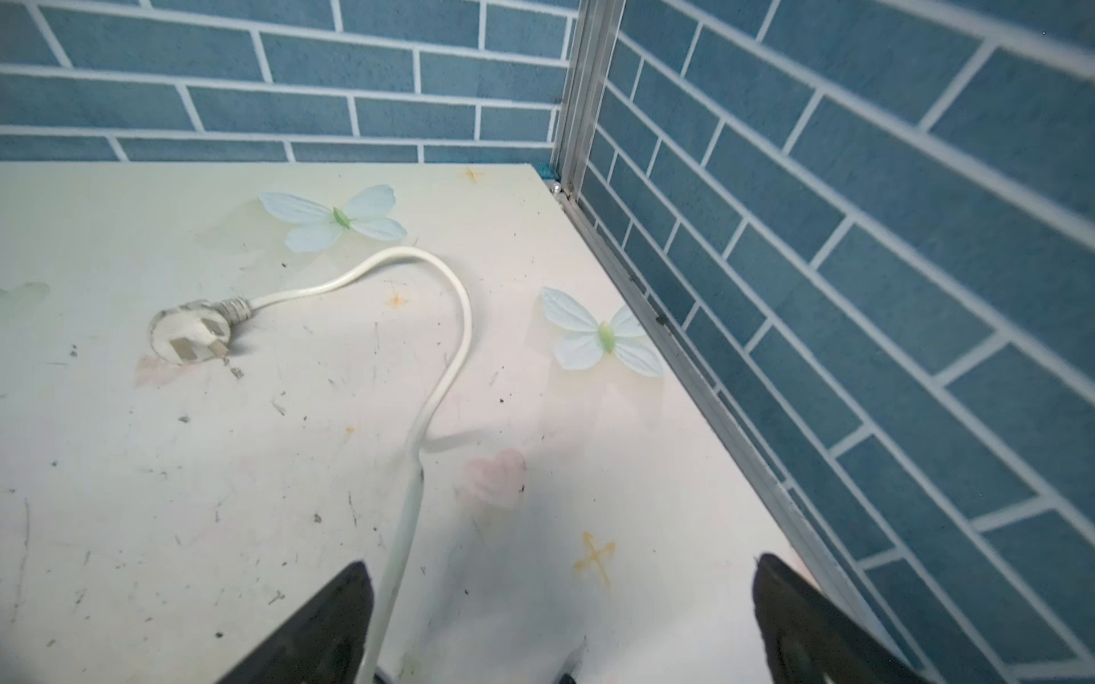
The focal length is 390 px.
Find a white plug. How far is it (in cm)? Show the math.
Location: (191, 329)
Endpoints: (196, 301), (206, 359)
Size in the image = sqrt((206 - 196)**2 + (359 - 301)**2) = 59 px
Real size ~ 3.3 cm
Depth = focal length * real size / size in the image = 390 * 3.3 / 59 = 21.8 cm
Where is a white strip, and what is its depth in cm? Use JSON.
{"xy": [975, 62], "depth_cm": 18.6}
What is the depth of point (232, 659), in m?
0.153
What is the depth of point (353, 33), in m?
0.341
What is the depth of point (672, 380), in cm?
30.1
